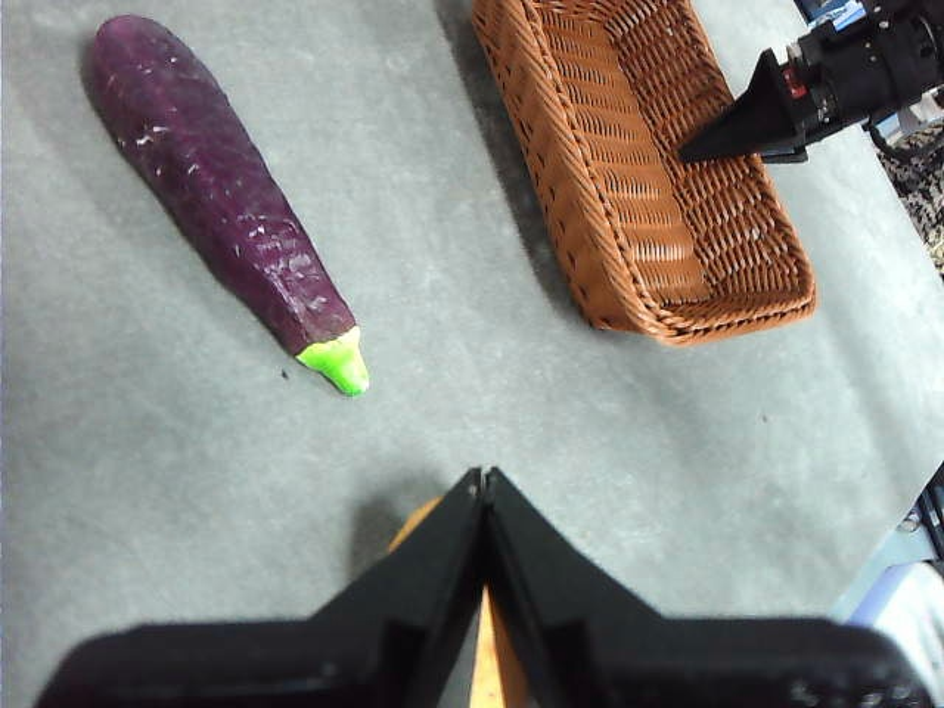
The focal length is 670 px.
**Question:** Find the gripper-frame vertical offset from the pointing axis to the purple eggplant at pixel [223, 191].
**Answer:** 4.1 cm up

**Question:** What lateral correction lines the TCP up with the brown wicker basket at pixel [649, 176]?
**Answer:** 12.0 cm to the right

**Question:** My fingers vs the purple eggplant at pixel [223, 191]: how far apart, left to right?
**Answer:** 9.7 cm to the left

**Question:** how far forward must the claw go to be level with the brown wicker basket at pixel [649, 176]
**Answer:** 38.4 cm

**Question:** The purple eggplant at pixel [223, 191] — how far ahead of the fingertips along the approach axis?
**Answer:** 14.1 cm

